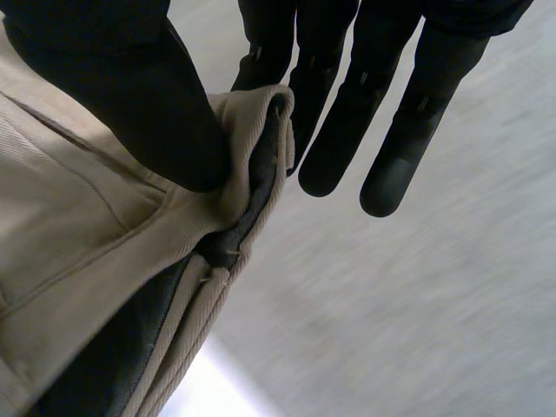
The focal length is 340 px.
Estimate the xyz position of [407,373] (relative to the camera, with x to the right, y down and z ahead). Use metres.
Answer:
(0.206, 0.261, 0.527)

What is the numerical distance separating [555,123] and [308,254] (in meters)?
0.411

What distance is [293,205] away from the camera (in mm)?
562

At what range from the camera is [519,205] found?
502 mm

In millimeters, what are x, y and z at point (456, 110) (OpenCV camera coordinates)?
(277, -145, 519)

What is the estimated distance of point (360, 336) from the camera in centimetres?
54.1

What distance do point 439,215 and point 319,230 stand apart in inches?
7.26

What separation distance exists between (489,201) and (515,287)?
0.133 metres

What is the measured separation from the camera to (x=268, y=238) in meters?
0.569

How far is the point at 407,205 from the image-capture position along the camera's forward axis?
0.529m

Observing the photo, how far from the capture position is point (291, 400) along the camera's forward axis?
1.837 feet

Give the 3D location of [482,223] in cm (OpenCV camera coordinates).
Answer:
(31.2, 2.7, 51.1)

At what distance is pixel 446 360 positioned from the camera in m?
0.517

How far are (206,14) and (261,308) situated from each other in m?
0.515

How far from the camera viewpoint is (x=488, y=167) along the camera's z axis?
0.510 metres

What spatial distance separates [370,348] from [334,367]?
0.219 feet

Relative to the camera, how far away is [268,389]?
567 millimetres

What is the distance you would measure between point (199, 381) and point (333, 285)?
246 mm
